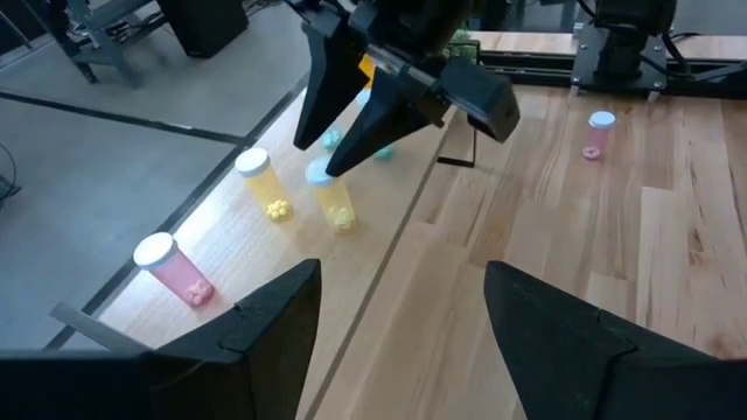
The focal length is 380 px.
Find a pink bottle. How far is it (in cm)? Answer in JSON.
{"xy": [159, 257], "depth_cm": 24.3}
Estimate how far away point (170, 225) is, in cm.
179.7
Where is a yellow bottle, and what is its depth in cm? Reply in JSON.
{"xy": [252, 165], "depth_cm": 29.1}
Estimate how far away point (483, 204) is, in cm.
48.9
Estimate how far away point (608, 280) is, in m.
0.393
